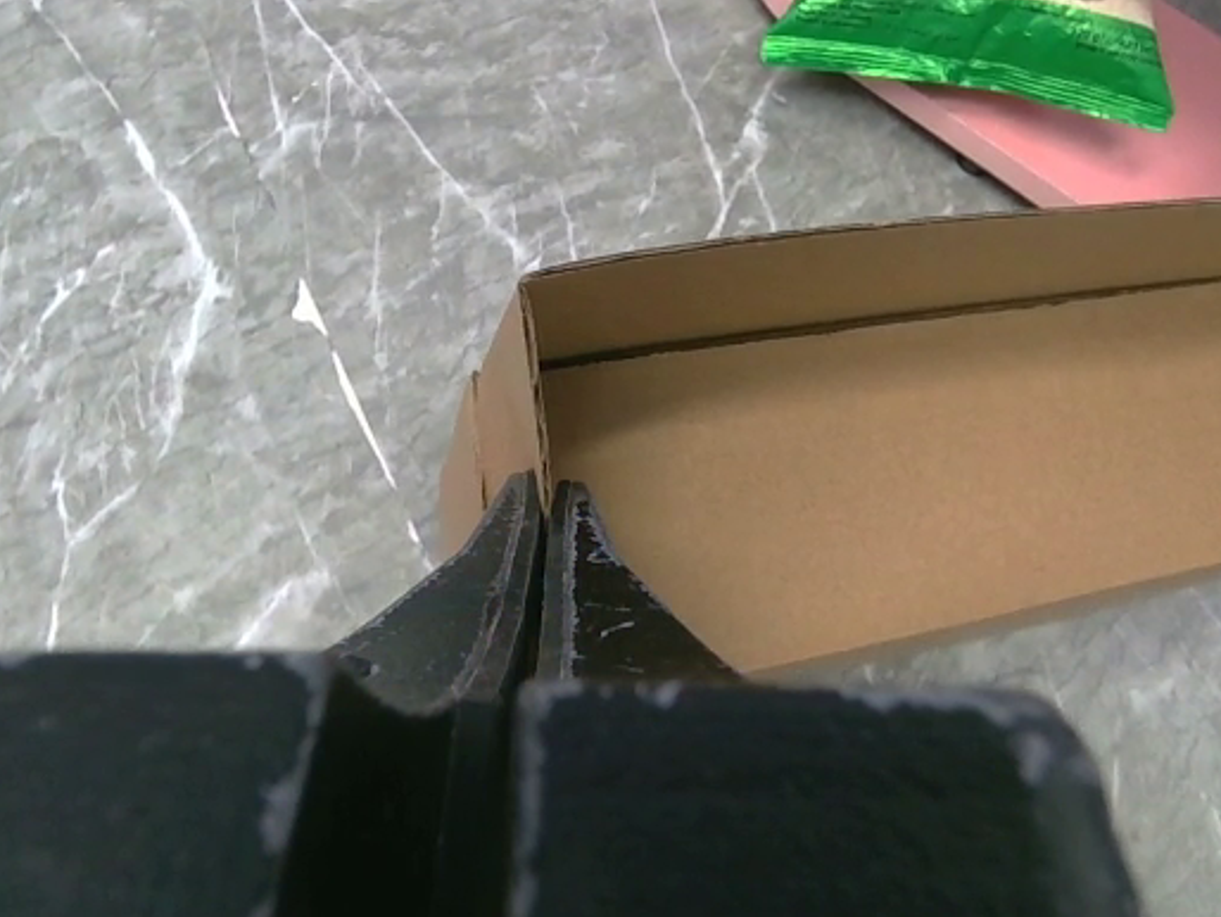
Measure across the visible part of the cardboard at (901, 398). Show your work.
True span ≈ 7.8 cm
Opposite edges: (884, 227), (926, 641)
Span in pixels = √((926 - 884)² + (641 - 227)²) = 416 px
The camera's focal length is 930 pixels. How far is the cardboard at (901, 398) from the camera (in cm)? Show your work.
Depth = focal length × true span / span in pixels = 930 × 7.8 / 416 = 17.4 cm
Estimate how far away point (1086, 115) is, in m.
0.465
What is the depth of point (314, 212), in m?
0.402
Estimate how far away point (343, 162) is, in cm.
41.6
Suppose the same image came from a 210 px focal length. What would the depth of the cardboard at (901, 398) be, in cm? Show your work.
Depth = focal length × true span / span in pixels = 210 × 7.8 / 416 = 3.9 cm
